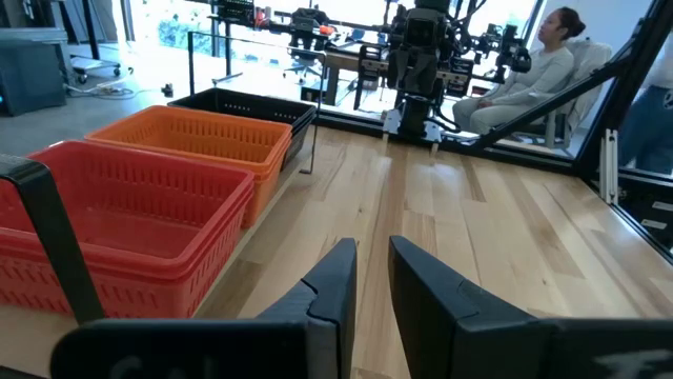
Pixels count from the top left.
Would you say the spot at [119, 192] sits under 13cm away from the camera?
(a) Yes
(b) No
(b) No
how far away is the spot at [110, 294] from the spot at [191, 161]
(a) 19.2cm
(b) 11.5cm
(b) 11.5cm
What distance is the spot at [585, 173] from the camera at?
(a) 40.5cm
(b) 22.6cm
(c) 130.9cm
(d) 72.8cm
(d) 72.8cm
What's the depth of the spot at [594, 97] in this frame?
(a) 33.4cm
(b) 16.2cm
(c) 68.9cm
(c) 68.9cm
